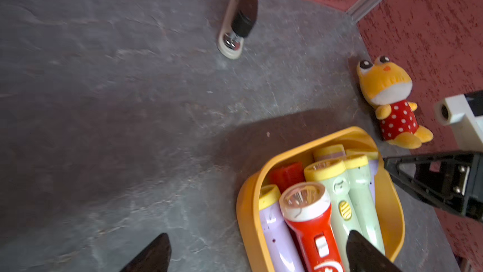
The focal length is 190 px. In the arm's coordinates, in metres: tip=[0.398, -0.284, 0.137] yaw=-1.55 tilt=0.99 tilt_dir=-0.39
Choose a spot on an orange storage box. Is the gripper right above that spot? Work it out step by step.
Orange storage box: pixel (353, 137)
Where the gripper would land: (195, 231)
Error right in the picture ≈ 0.199 m
Error up in the picture ≈ 0.114 m
Picture right, in the arm's axes = (cos(yaw), sin(yaw)) = (cos(-1.55), sin(-1.55)) = (0.021, -1.000)
Picture up, in the arm's axes = (-sin(yaw), cos(yaw)) = (1.000, 0.021)
Move = error right × picture right + error up × picture up = 0.199 × (0.021, -1.000) + 0.114 × (1.000, 0.021) = (0.118, -0.197) m
Goal = tip + move = (0.398, -0.284) + (0.118, -0.197) = (0.516, -0.481) m
Length of the move = √(0.118² + (-0.197)²) = 0.230 m
Lined up (within 0.02 m)? 0.230 ≥ 0.02, so no
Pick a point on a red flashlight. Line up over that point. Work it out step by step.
Red flashlight: pixel (304, 201)
Where the gripper would land: (195, 231)
Error right in the picture ≈ 0.081 m
Error up in the picture ≈ 0.025 m
Picture right, in the arm's axes = (cos(yaw), sin(yaw)) = (cos(-1.55), sin(-1.55)) = (0.021, -1.000)
Picture up, in the arm's axes = (-sin(yaw), cos(yaw)) = (1.000, 0.021)
Move = error right × picture right + error up × picture up = 0.081 × (0.021, -1.000) + 0.025 × (1.000, 0.021) = (0.027, -0.080) m
Goal = tip + move = (0.398, -0.284) + (0.027, -0.080) = (0.425, -0.364) m
Length of the move = √(0.027² + (-0.080)²) = 0.084 m
Already lined up (within 0.02 m)? 0.084 ≥ 0.02, so no
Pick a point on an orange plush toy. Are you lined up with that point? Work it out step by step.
Orange plush toy: pixel (385, 81)
Where the gripper would land: (195, 231)
Error right in the picture ≈ 0.344 m
Error up in the picture ≈ 0.261 m
Picture right, in the arm's axes = (cos(yaw), sin(yaw)) = (cos(-1.55), sin(-1.55)) = (0.021, -1.000)
Picture up, in the arm's axes = (-sin(yaw), cos(yaw)) = (1.000, 0.021)
Move = error right × picture right + error up × picture up = 0.344 × (0.021, -1.000) + 0.261 × (1.000, 0.021) = (0.268, -0.339) m
Goal = tip + move = (0.398, -0.284) + (0.268, -0.339) = (0.666, -0.623) m
Length of the move = √(0.268² + (-0.339)²) = 0.432 m
Lined up (within 0.02 m)? 0.432 ≥ 0.02, so no
